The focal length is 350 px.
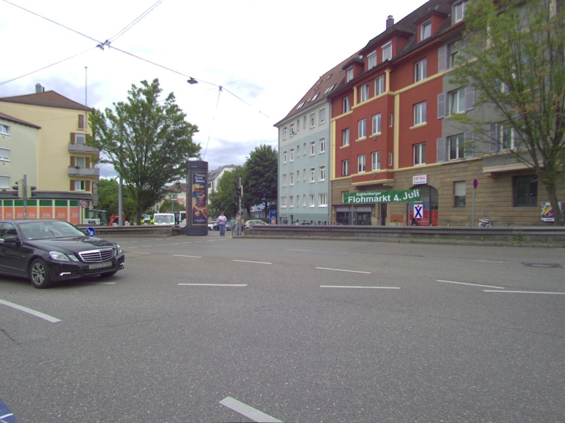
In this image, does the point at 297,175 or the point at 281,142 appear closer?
the point at 297,175

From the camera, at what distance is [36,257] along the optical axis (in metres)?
7.07

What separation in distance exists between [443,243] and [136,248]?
44.5 ft

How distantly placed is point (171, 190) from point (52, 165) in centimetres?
2522

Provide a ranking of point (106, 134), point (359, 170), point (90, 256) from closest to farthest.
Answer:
point (90, 256) → point (106, 134) → point (359, 170)

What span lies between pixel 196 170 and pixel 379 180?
17.0 m

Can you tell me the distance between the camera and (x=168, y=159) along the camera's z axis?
25.4 meters

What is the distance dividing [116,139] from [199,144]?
7.03m

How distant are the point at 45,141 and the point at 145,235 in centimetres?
2795

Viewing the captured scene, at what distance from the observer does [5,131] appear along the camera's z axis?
3679cm

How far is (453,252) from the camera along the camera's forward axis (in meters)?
12.7

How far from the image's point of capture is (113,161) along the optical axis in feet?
77.4

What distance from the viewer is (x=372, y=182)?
32.7 m

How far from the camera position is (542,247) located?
44.9 feet

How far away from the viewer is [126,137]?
933 inches

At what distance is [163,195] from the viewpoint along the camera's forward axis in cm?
2497

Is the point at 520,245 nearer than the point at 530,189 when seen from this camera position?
Yes

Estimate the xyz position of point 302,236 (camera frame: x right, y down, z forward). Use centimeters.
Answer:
(103, 127, 1875)

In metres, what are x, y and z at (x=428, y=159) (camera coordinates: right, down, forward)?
(11.28, -3.89, 28.21)

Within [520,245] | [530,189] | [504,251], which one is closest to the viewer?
[504,251]

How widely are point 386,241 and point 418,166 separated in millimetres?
14885

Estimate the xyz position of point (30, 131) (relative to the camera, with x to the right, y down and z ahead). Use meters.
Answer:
(-29.76, -9.24, 39.54)

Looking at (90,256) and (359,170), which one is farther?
(359,170)
